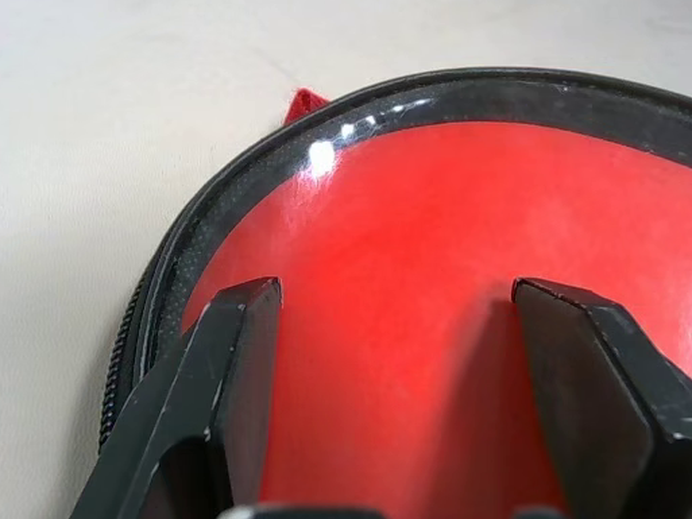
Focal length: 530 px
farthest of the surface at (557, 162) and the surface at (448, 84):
the surface at (448, 84)
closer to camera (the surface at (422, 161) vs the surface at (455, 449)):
the surface at (455, 449)
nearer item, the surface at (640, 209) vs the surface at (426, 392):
the surface at (426, 392)
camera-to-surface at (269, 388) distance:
100 millimetres
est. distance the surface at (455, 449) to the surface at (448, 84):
109 millimetres
